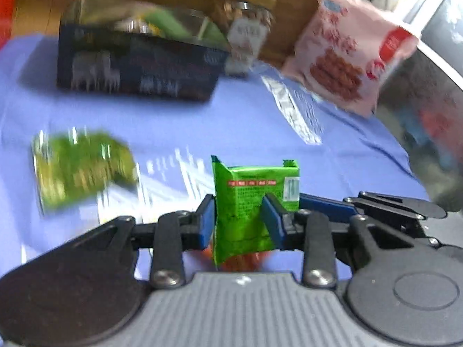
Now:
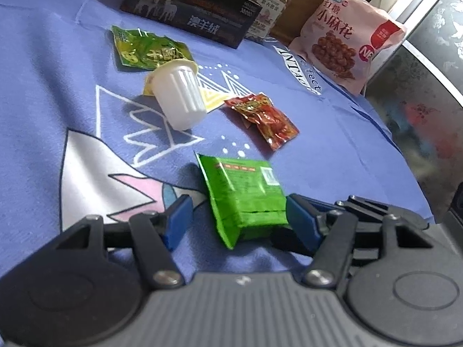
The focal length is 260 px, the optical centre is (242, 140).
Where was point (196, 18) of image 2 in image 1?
[148, 80]
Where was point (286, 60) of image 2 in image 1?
[278, 99]
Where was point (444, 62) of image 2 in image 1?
[462, 63]
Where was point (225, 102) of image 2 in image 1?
hidden
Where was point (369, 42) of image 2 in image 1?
[377, 57]
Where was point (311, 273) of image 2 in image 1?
on the gripper
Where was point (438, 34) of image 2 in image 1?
[454, 30]
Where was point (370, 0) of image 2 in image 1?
out of view
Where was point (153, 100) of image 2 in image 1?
hidden
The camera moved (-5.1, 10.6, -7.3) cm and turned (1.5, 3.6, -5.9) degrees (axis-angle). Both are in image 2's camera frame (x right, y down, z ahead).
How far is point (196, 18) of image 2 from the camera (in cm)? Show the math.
Match in image 1: (148, 80)
Lens distortion: too large to triangulate
Depth by eye: about 34.6 cm
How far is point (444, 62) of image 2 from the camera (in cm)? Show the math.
Match in image 1: (462, 63)
Lens distortion: too large to triangulate
Depth by eye: about 57.4 cm
